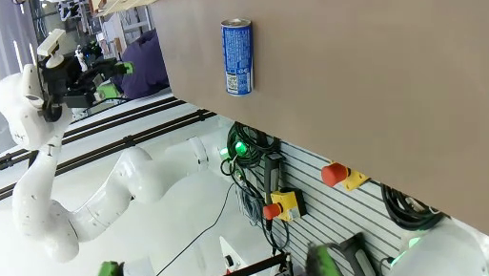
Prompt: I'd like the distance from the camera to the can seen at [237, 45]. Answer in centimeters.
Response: 56 centimeters

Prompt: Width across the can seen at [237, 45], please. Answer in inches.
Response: 2 inches

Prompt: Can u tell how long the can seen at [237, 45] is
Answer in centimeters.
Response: 14 centimeters

